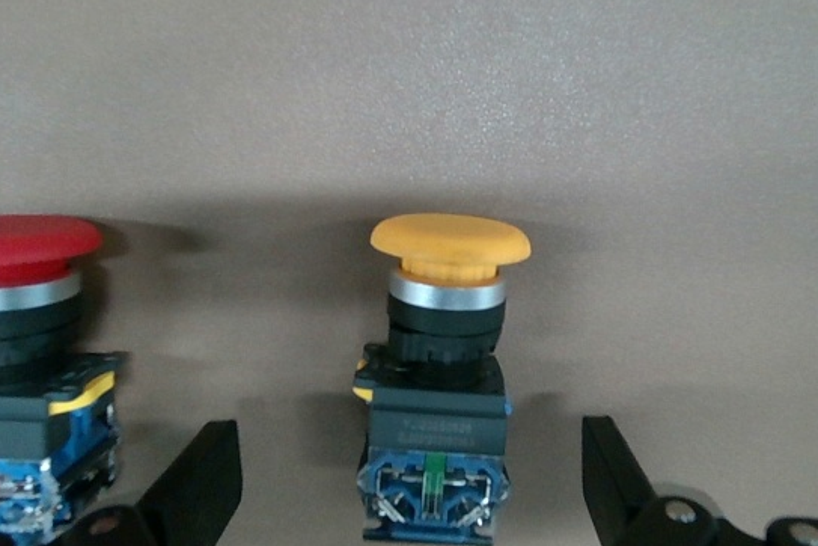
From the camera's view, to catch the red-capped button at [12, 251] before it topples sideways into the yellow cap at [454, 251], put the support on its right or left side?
right
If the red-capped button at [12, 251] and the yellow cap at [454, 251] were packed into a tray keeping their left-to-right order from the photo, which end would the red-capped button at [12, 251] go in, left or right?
left
